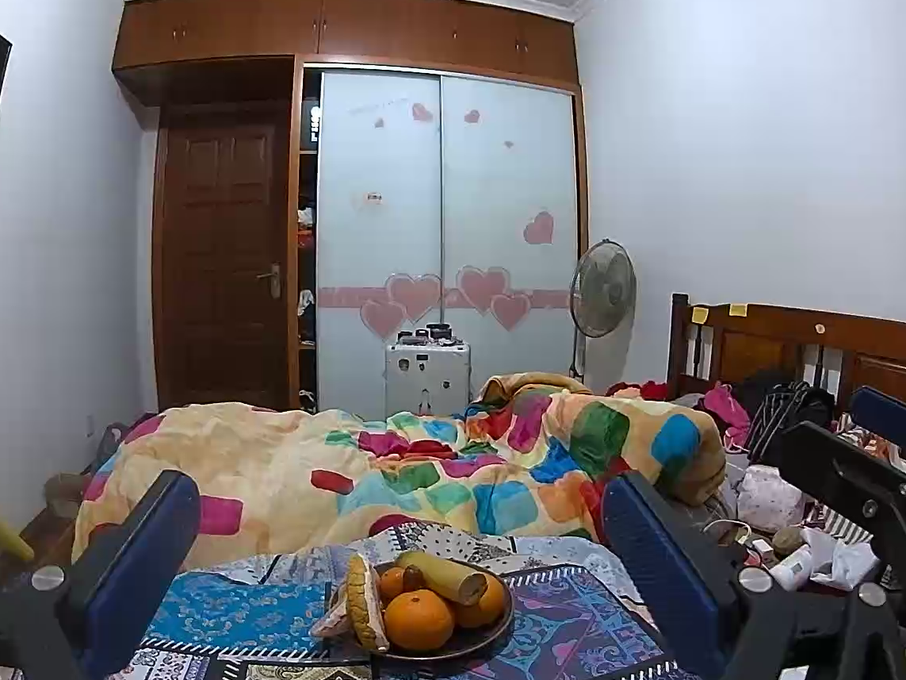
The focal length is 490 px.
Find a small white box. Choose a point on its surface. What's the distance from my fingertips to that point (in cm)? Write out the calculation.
Where the fingertips would meet: at (402, 462), depth ≈ 13.1 cm
Small white box: at (427, 372), depth ≈ 204.0 cm
Forward = object depth − fingertip depth = 204.0 − 13.1 = 190.9 cm
Right of the fingertips ≈ 10.3 cm
Down from the fingertips ≈ 12.0 cm
Total distance = √(forward² + right² + down²) = √(190.9² + 10.3² + 12.0²) = 191.6 cm
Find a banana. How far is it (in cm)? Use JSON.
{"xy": [441, 576], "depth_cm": 42.7}
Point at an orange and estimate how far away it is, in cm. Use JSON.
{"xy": [419, 620], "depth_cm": 39.1}
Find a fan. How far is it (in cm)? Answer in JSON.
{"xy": [604, 289], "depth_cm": 197.4}
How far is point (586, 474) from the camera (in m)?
0.91
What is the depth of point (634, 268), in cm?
209.6
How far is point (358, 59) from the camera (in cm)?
217.5
